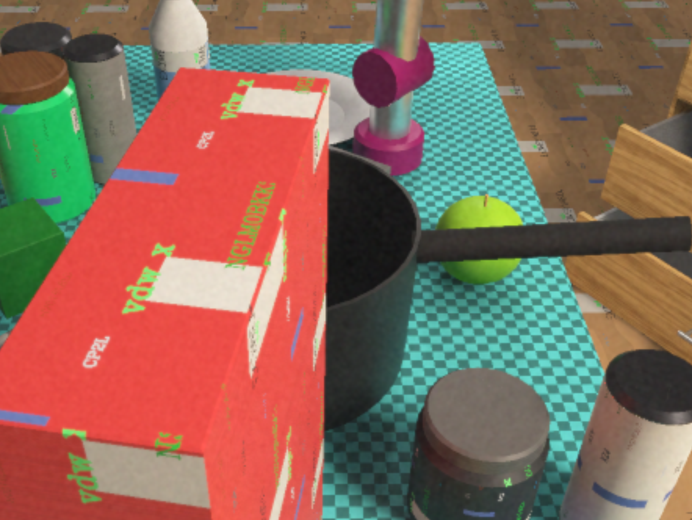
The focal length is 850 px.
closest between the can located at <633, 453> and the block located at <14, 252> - the can
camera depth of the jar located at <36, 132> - 70 cm
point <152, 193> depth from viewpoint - 27 cm
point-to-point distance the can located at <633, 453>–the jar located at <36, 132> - 52 cm
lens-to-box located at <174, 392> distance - 21 cm
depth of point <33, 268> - 65 cm
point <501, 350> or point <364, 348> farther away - point <501, 350>
